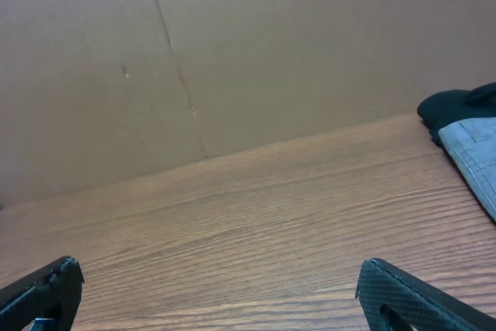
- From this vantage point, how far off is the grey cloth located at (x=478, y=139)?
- 36.6 centimetres
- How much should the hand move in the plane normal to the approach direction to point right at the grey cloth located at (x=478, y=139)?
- right 31.9 centimetres and down 5.3 centimetres
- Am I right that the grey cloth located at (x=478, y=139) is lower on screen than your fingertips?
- no
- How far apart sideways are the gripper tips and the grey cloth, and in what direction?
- right 31.9 centimetres
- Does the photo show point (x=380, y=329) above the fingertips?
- no
